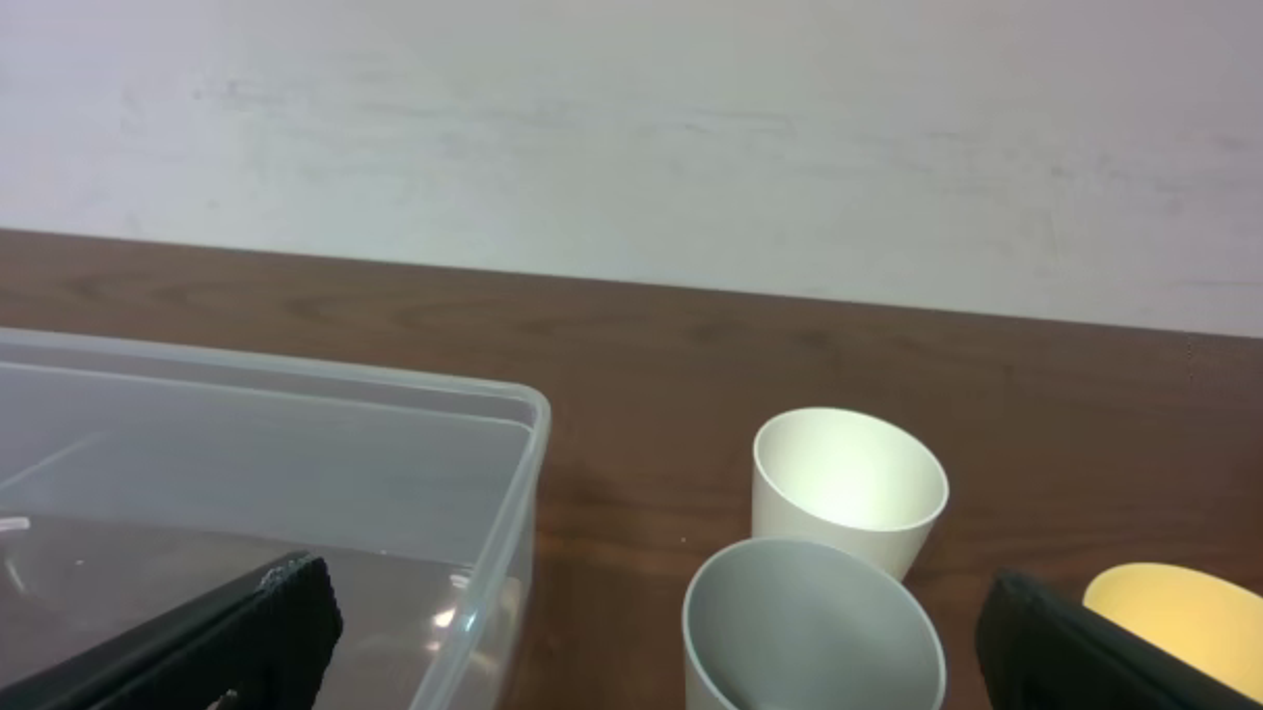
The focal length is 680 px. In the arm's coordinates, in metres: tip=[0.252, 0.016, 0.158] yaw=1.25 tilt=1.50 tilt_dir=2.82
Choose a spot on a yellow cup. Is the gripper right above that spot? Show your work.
Yellow cup: at (1199, 615)
Where the gripper would land: below the picture
Error right in the picture ≈ 0.183 m
Error up in the picture ≈ 0.088 m
Picture right, in the arm's axes = (cos(yaw), sin(yaw)) = (cos(1.25), sin(1.25)) = (0.315, 0.949)
Picture up, in the arm's axes = (-sin(yaw), cos(yaw)) = (-0.949, 0.315)
Move = error right × picture right + error up × picture up = 0.183 × (0.315, 0.949) + 0.088 × (-0.949, 0.315) = (-0.026, 0.201) m
Goal = tip + move = (0.252, 0.016) + (-0.026, 0.201) = (0.226, 0.217) m
Distance to move = √((-0.026)² + 0.201²) = 0.203 m
Lined up (within 0.02 m)? 0.203 ≥ 0.02, so no
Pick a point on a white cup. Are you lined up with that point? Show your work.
White cup: at (848, 476)
Where the gripper would land: below the picture
Error right in the picture ≈ 0.091 m
Error up in the picture ≈ 0.177 m
Picture right, in the arm's axes = (cos(yaw), sin(yaw)) = (cos(1.25), sin(1.25)) = (0.315, 0.949)
Picture up, in the arm's axes = (-sin(yaw), cos(yaw)) = (-0.949, 0.315)
Move = error right × picture right + error up × picture up = 0.091 × (0.315, 0.949) + 0.177 × (-0.949, 0.315) = (-0.139, 0.142) m
Goal = tip + move = (0.252, 0.016) + (-0.139, 0.142) = (0.113, 0.158) m
Distance to move = √((-0.139)² + 0.142²) = 0.199 m
Lined up (within 0.02 m)? 0.199 ≥ 0.02, so no
